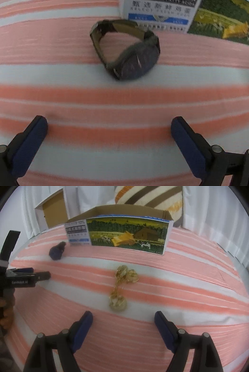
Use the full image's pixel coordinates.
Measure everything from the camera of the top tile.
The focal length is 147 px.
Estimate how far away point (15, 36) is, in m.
0.17
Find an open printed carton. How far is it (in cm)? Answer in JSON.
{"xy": [188, 6], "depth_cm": 13.4}
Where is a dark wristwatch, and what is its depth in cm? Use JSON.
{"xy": [126, 51], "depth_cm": 10.6}
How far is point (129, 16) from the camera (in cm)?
15.4
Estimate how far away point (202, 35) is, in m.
0.17
